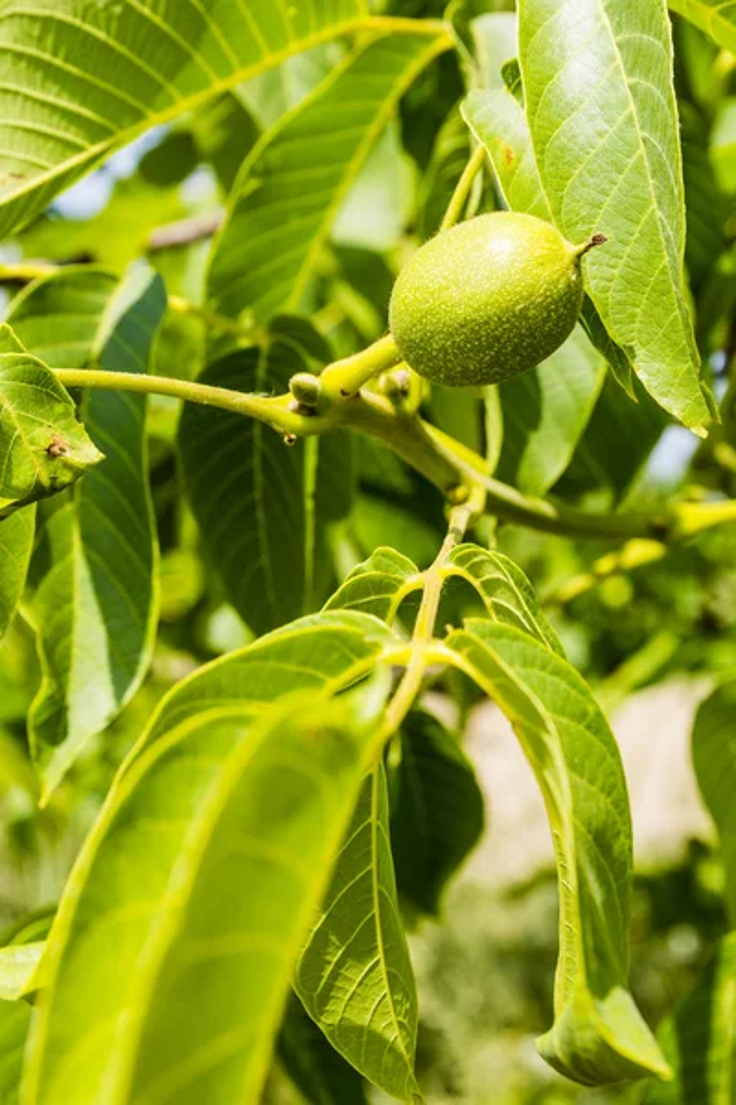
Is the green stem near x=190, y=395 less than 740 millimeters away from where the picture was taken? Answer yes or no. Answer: yes
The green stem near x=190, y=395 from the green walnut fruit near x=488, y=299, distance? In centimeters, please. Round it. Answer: about 7 centimeters
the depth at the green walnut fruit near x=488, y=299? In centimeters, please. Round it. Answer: about 35 centimeters
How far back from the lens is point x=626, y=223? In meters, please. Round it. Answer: about 0.35 meters
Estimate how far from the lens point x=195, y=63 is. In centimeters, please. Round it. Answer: about 47 centimeters
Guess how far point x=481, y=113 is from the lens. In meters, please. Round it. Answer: about 0.39 meters
